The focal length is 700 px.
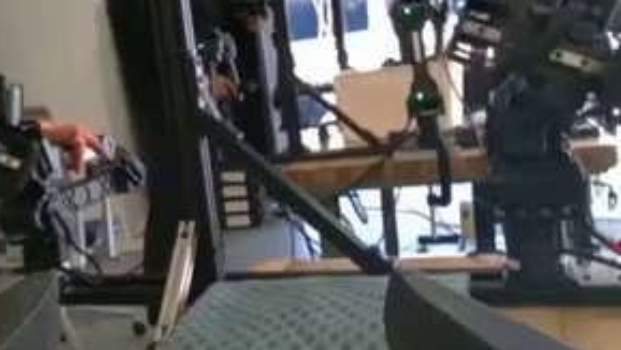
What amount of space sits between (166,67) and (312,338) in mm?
347

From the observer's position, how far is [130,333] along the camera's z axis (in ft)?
2.54

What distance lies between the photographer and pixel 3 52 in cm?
444.9

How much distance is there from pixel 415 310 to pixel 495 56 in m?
0.53

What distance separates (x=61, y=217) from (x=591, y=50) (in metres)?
0.62

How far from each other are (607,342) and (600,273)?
0.439 ft

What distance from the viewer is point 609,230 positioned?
0.81 metres

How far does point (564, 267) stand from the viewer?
765 mm

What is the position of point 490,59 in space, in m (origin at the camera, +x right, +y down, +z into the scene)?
(0.140, -0.093, 0.600)

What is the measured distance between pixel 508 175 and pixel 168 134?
0.36 meters

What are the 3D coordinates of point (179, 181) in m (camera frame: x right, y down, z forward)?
(-0.156, 0.007, 0.815)

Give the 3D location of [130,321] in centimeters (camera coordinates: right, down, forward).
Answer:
(-21.8, 17.7, 81.9)

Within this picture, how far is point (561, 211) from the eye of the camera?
0.76 m

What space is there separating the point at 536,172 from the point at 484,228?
0.10 metres

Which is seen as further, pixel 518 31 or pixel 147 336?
pixel 147 336

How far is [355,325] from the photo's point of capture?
2.114 feet

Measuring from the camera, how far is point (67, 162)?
86.3cm

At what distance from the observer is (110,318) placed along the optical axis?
0.84 m

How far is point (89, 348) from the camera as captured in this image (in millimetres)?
740
